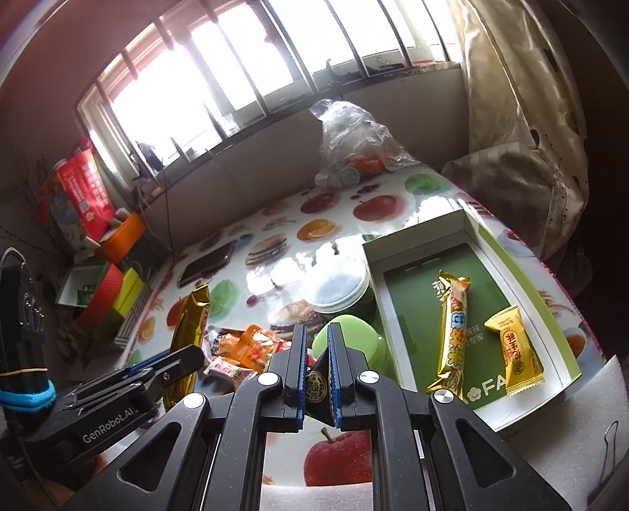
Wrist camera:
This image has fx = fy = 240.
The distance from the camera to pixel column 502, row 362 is 0.151 metres.
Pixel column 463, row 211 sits 0.259 metres from the camera.
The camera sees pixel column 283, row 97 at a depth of 0.538 metres.
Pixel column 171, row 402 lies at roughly 0.132 metres from the camera.
